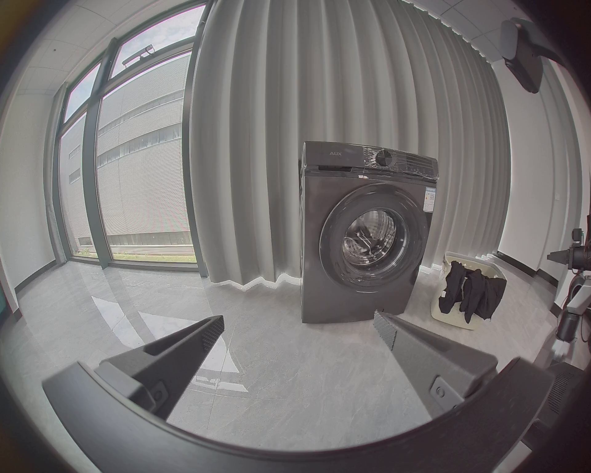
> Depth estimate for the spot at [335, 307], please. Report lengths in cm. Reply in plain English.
Roughly 72.2 centimeters.
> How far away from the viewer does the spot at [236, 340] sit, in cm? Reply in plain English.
It's about 66.5 centimeters away.
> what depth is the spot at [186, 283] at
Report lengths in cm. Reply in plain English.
About 109.5 centimeters from the camera.
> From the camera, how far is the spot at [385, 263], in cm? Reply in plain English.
Approximately 67.4 centimeters.
